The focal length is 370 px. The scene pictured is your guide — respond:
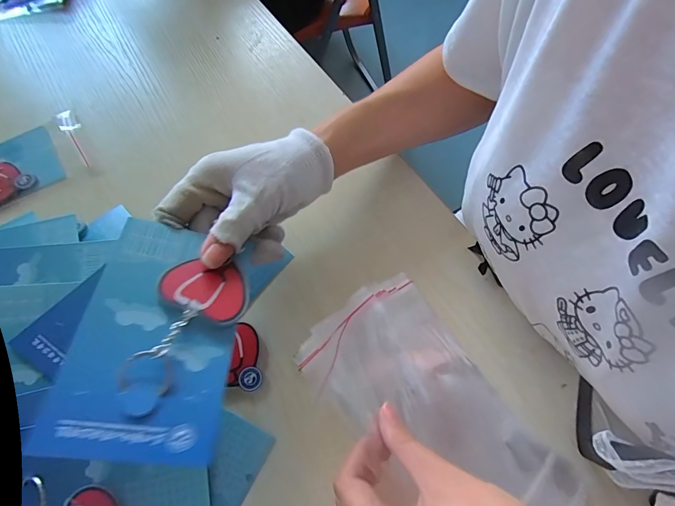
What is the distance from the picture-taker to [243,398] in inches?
10.79

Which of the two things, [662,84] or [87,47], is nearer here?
[662,84]

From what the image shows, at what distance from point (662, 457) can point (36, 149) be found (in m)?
0.544

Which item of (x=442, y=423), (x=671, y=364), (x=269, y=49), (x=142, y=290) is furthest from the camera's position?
(x=269, y=49)

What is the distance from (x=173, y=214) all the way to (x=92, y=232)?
0.143m

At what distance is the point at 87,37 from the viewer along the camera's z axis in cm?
47.8

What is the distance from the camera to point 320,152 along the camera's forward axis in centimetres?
26.5

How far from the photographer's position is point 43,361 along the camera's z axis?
262 millimetres

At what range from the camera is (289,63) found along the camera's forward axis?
1.448 feet

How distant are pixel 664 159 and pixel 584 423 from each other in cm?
19.6

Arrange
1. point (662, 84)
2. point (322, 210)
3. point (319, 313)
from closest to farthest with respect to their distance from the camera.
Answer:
point (662, 84) < point (319, 313) < point (322, 210)

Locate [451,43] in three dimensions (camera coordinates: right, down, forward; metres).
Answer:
(0.092, -0.168, 0.300)

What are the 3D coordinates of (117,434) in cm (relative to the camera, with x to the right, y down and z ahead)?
(-10.5, 8.6, 17.9)

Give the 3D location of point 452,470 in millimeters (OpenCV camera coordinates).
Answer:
(63, 119, 205)

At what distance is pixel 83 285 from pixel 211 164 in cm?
14.3

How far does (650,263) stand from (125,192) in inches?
16.03

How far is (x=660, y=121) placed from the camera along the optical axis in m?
0.154

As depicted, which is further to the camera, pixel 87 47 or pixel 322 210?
pixel 87 47

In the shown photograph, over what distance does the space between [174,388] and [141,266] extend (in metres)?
0.077

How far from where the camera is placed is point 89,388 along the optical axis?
7.30 inches

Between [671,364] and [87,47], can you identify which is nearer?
[671,364]

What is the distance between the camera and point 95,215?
343 mm

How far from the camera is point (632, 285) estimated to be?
0.174 m
